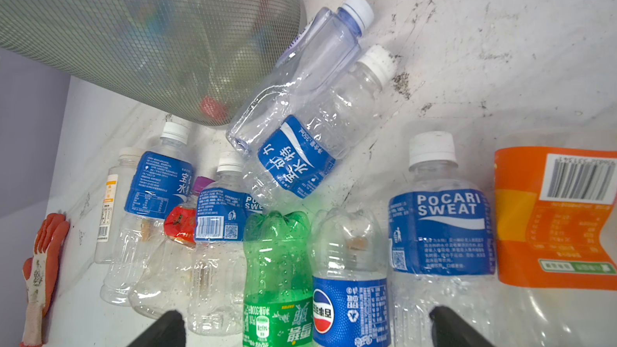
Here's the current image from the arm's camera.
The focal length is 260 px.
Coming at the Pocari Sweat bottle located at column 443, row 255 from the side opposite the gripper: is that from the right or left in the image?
right

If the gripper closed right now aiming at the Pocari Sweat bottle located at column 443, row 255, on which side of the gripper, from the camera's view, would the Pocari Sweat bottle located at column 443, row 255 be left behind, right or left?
right

